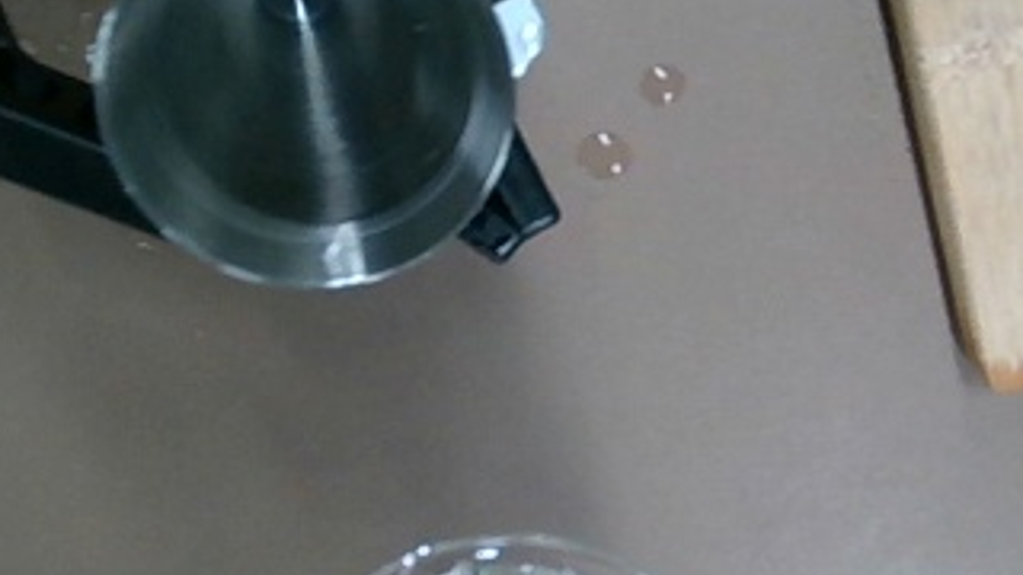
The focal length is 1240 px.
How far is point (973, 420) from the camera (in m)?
0.348
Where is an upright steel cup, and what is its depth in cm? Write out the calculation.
Position in the image: (308, 84)
Edge pixels: (123, 180), (483, 0)
Size in the image = √((483 − 123)² + (180 − 0)²) = 402 px
Physical size ≈ 4.6 cm
Distance = focal length × physical size ÷ size in the image = 1240 × 4.6 ÷ 402 = 14.2 cm
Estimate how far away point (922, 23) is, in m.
0.283
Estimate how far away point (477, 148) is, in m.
0.150
